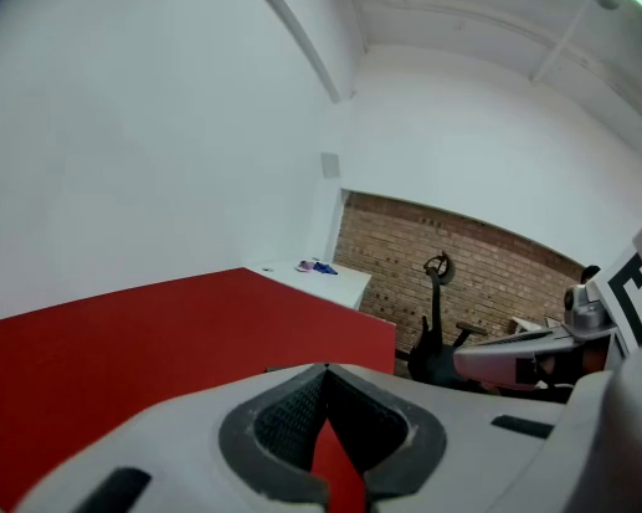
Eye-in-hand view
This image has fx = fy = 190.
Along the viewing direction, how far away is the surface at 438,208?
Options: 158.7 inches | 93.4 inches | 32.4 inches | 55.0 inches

55.0 inches

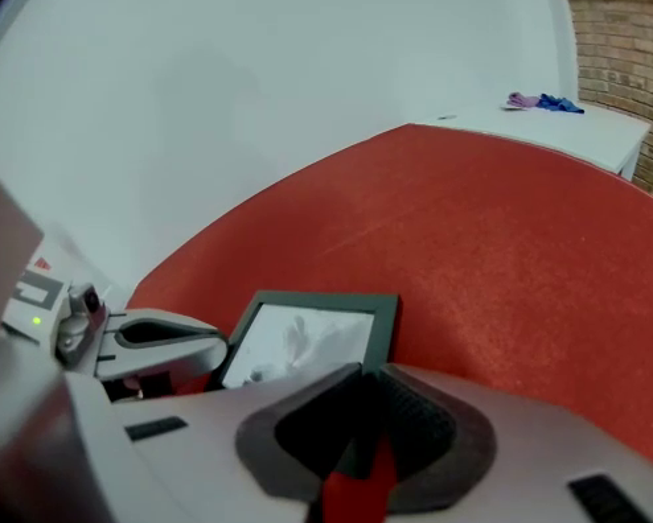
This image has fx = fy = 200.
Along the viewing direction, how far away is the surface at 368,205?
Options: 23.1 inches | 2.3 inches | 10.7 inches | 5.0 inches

10.7 inches

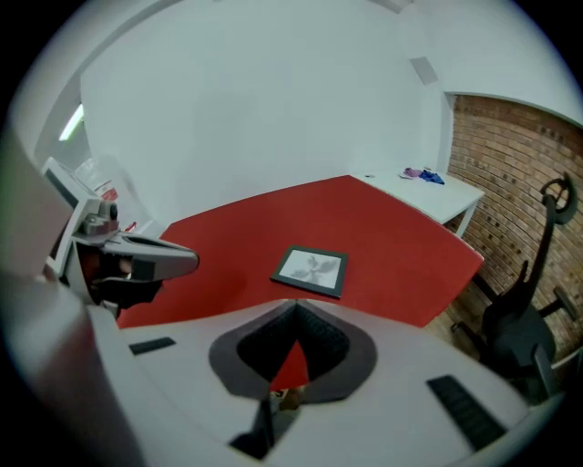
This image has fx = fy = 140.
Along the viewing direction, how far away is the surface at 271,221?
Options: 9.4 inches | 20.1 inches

20.1 inches

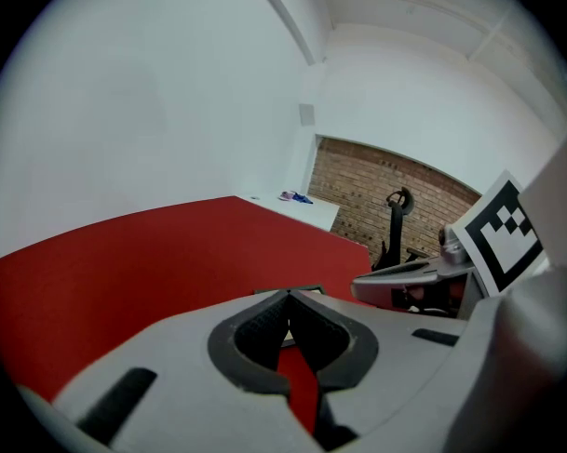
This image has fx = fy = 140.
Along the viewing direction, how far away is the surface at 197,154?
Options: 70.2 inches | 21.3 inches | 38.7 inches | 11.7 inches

21.3 inches

